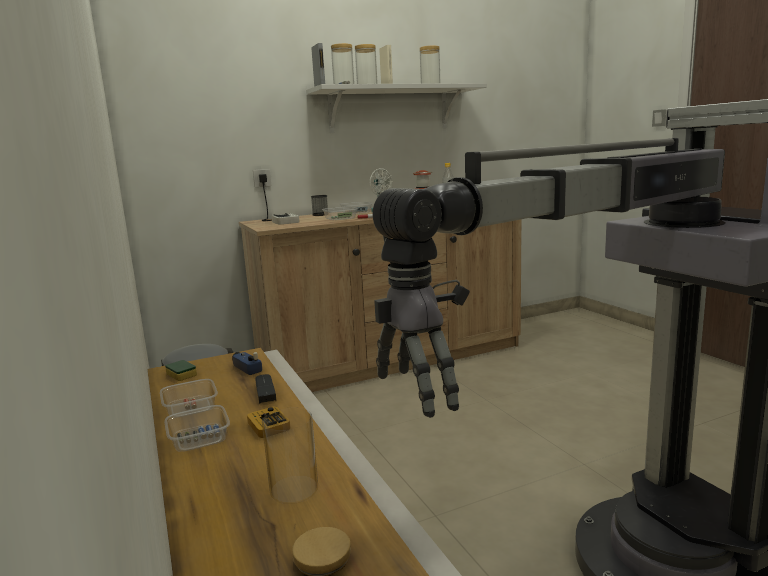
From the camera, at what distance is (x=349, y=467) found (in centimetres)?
128.3

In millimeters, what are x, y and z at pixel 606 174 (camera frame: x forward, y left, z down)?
(975, -384, -196)

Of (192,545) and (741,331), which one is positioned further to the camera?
(741,331)

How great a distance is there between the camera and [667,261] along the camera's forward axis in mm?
1203

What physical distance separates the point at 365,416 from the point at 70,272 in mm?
2284

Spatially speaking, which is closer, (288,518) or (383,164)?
(288,518)

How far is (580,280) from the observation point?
3.781m

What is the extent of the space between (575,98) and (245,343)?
2444 mm

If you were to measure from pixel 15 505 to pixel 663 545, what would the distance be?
1.606m

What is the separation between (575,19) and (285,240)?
2270 mm

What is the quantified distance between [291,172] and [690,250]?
6.790 ft

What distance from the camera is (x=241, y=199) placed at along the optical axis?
2762 mm

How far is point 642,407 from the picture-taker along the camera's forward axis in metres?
2.381

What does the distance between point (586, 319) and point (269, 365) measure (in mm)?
2362

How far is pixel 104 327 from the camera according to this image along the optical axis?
1.114 feet

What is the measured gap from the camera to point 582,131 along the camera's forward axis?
139.34 inches

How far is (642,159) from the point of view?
3.369ft

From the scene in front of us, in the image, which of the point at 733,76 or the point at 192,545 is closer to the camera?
the point at 192,545

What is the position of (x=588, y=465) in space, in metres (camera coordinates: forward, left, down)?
(1.984, -0.718, 0.623)

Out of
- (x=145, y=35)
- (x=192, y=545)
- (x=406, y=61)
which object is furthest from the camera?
(x=406, y=61)

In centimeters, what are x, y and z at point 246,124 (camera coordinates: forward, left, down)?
(270.1, 65.7, -78.2)

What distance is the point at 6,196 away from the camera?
0.123 metres

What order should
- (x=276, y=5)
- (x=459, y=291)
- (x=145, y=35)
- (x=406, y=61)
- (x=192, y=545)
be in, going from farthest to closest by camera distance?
1. (x=406, y=61)
2. (x=276, y=5)
3. (x=145, y=35)
4. (x=192, y=545)
5. (x=459, y=291)
